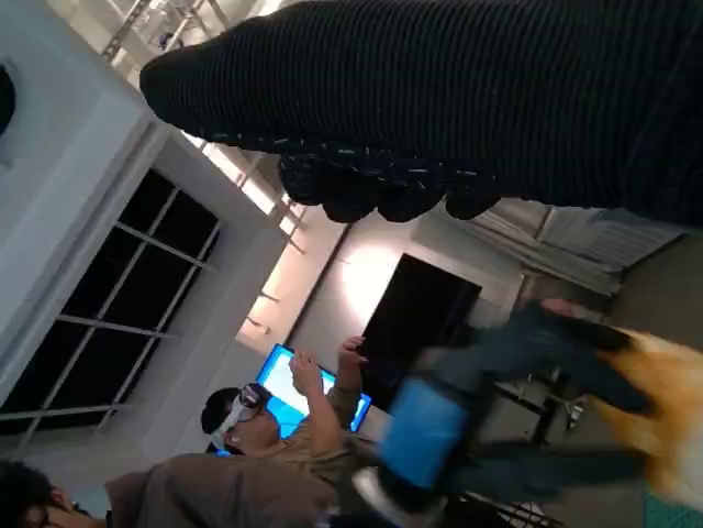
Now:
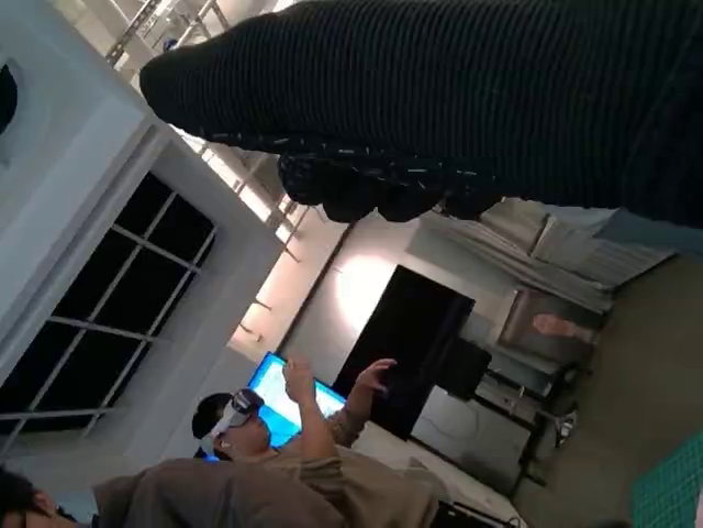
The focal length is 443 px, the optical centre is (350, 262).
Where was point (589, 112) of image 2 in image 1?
on the gripper
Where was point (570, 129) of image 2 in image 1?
on the gripper
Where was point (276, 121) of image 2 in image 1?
on the gripper
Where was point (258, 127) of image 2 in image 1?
on the gripper
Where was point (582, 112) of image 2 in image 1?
on the gripper
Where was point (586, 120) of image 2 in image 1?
on the gripper
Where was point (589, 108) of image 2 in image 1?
on the gripper
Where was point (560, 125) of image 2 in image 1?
on the gripper
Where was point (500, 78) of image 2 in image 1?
on the gripper
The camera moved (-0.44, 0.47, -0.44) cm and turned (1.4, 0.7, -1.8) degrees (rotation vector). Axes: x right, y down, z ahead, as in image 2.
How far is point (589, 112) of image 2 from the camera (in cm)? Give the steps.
In image 1: it moves with the camera, so can't triangulate
Depth: about 5.7 cm
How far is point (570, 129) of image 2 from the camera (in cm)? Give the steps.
In image 1: it moves with the camera, so can't triangulate
Depth: about 5.8 cm
